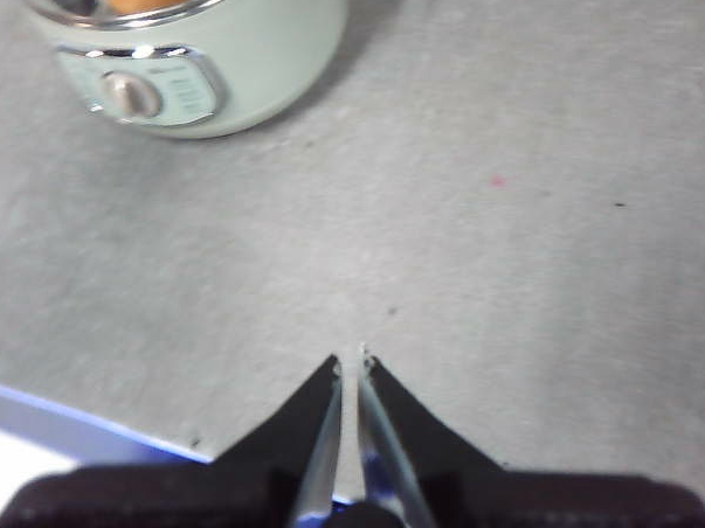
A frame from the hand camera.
Out of pixel (678, 222) and pixel (460, 36), which is closer in?
Pixel (678, 222) is closer to the camera.
Tell me the distance from the viewpoint to pixel (153, 249).
Close to 43 centimeters.
Could you check which is nearer to the camera, pixel (119, 471) or pixel (201, 314)?
Pixel (119, 471) is closest.
Estimate the camera's range to pixel (54, 133).
48 centimeters.
Now find how far pixel (460, 36) is from pixel (255, 313).
Roughly 30 centimeters in a straight line.
Give the 3D distance separating pixel (678, 222) and pixel (201, 314).
It's about 36 centimeters.
